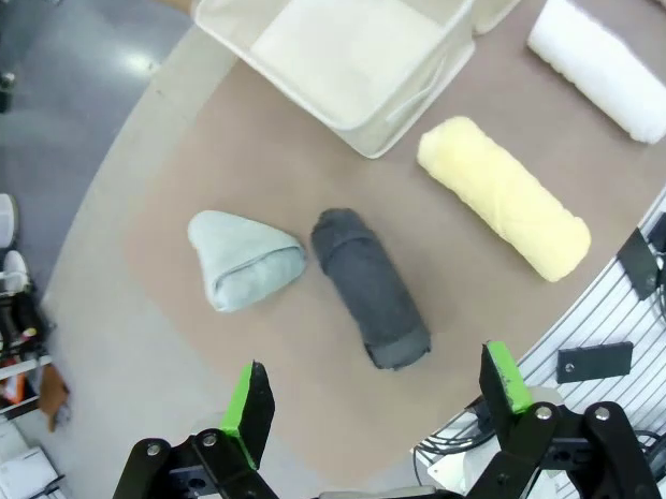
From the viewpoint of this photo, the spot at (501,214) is 15.6 inches away.
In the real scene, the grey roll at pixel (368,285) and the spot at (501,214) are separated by 6.7 inches, point to point.
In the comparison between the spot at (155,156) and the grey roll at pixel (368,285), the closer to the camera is the grey roll at pixel (368,285).
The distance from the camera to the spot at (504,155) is 15.5 inches.
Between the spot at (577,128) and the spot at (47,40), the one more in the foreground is the spot at (577,128).
